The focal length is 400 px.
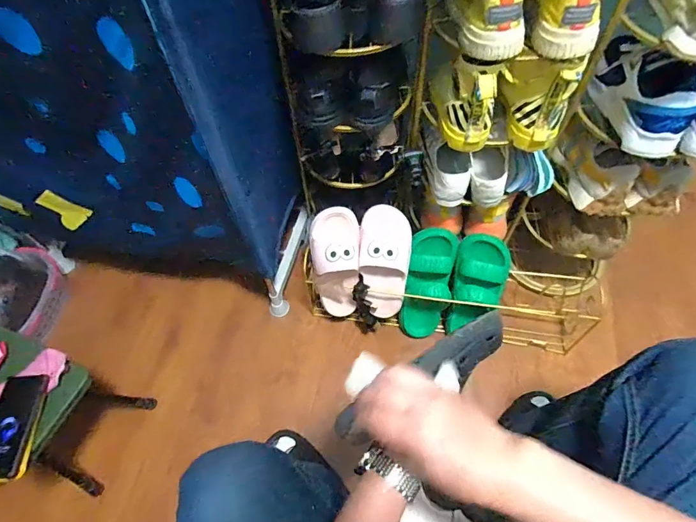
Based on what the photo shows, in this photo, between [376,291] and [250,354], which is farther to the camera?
[250,354]

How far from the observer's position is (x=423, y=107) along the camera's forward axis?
73.6 cm

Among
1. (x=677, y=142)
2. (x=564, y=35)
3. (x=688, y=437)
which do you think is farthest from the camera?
(x=677, y=142)

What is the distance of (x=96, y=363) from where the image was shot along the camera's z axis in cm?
90.2

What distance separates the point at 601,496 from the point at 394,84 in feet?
2.086

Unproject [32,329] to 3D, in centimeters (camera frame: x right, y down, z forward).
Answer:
(-74.9, 16.3, 92.1)

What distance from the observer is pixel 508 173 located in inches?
30.51

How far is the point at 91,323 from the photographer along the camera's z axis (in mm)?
970

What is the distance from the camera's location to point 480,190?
75.4 cm

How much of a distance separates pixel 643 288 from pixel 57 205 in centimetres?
139.7

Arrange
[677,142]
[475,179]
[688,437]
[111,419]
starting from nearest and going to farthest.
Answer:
[688,437], [677,142], [475,179], [111,419]

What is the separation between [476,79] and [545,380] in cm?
70.5

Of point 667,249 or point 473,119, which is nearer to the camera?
point 473,119

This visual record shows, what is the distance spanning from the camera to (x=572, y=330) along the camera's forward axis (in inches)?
36.87

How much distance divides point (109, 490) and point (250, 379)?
1.157 ft

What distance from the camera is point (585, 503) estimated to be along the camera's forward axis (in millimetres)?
313

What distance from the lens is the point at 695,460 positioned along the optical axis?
1.404 feet

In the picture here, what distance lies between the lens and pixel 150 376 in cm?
92.0

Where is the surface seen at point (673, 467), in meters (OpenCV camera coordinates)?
(0.348, 0.221, 0.437)

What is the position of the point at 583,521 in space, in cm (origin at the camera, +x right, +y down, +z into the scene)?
(17.8, 19.8, 30.8)

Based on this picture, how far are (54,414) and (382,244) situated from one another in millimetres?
672

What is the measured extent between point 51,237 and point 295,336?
0.707 meters
